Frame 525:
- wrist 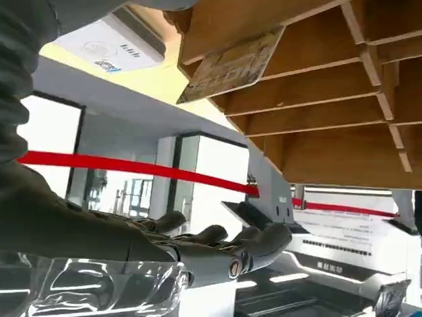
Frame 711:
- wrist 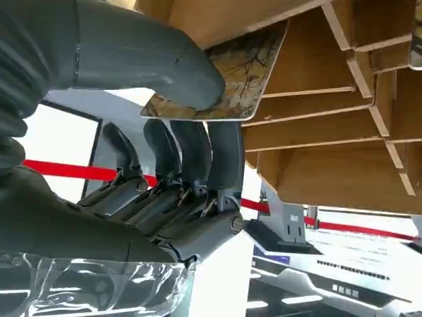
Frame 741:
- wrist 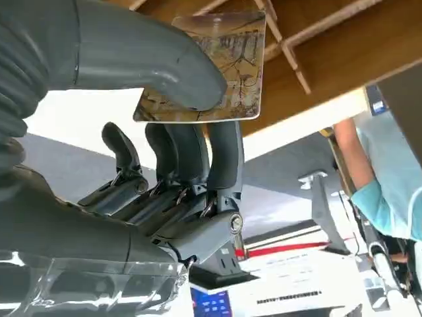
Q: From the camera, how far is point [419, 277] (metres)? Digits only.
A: 1.55
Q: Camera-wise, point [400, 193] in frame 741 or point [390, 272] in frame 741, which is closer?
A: point [400, 193] in frame 741
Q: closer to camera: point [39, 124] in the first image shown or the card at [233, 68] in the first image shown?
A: card at [233, 68] in the first image shown
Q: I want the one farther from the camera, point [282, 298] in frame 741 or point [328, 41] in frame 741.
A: point [282, 298] in frame 741
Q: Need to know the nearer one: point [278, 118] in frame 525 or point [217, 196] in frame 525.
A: point [278, 118] in frame 525
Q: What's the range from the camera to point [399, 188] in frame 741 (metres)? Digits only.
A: 0.76
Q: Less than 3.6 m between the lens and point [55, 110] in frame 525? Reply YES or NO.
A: YES.
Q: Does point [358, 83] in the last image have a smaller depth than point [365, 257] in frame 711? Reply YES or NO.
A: YES.
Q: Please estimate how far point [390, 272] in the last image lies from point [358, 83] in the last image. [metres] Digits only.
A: 1.95
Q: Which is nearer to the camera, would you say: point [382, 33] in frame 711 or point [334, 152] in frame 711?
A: point [382, 33] in frame 711
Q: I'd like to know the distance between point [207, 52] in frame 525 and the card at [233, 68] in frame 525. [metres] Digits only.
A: 0.04
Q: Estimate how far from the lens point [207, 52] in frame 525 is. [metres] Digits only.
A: 0.17
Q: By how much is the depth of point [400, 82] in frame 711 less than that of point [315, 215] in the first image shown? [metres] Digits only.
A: 6.08
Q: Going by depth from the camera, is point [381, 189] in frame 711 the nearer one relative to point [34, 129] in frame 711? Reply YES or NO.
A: YES.
